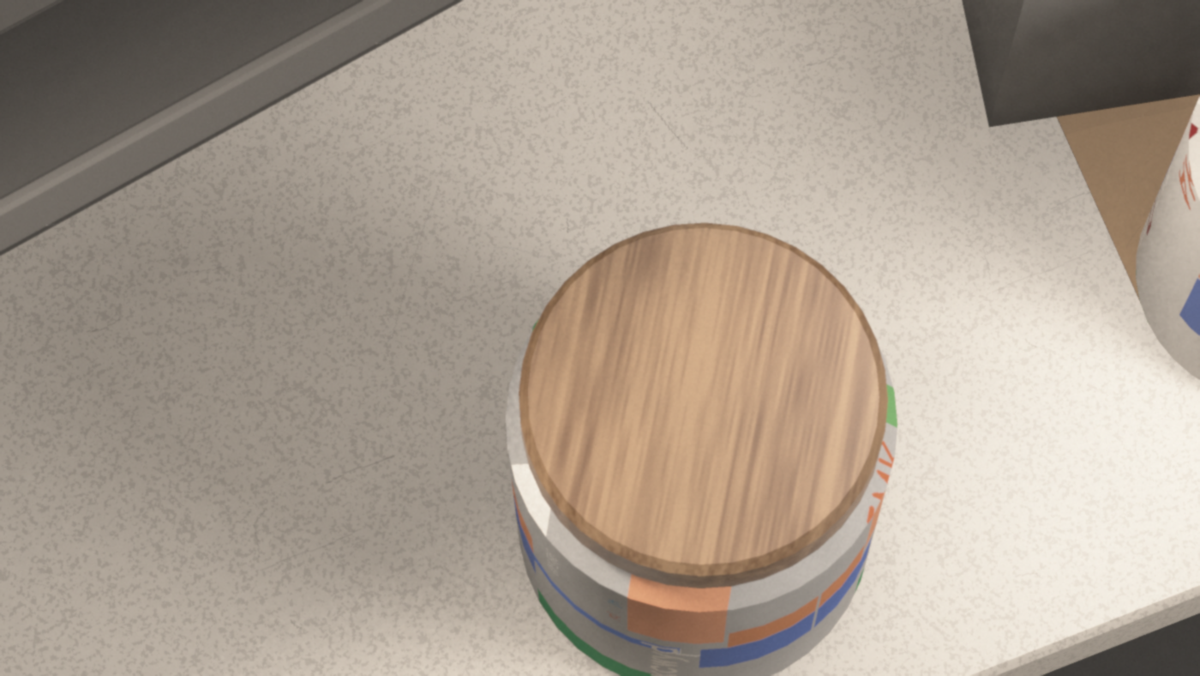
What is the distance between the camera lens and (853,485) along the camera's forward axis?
0.699 m

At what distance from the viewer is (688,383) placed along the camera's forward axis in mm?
706

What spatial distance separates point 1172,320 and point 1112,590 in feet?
0.219

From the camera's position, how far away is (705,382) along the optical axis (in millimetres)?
706

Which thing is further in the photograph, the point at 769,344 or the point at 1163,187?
the point at 1163,187

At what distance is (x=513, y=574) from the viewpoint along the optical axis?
31.72 inches

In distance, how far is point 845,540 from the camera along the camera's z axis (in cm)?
71.4

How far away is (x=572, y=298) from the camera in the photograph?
0.712 meters

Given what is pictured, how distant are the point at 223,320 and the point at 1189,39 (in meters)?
0.247

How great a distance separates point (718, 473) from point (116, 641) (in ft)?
0.591

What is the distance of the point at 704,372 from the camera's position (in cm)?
70.7

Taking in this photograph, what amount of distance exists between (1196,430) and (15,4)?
0.314m

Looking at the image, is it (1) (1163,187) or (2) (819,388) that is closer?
(2) (819,388)

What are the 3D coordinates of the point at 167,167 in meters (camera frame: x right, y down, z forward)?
(-0.109, -0.043, 0.839)

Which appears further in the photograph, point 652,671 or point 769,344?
point 652,671

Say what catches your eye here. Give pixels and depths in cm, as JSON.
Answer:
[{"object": "jar", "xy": [699, 452], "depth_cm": 70.2}]

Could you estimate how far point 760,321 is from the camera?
710mm

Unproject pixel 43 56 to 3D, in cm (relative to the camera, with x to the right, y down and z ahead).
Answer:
(-12.9, -6.5, 76.8)
